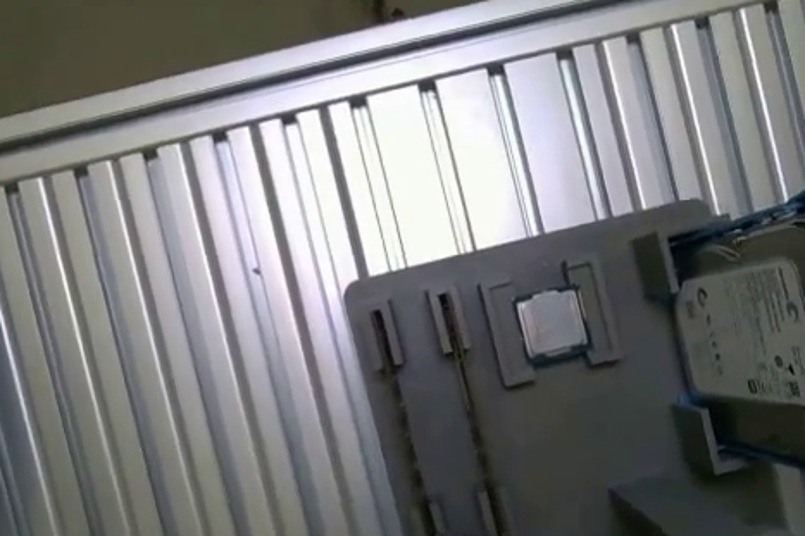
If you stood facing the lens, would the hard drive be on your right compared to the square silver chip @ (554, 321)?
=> No.
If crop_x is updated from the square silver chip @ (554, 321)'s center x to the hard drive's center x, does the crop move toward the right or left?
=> Right.
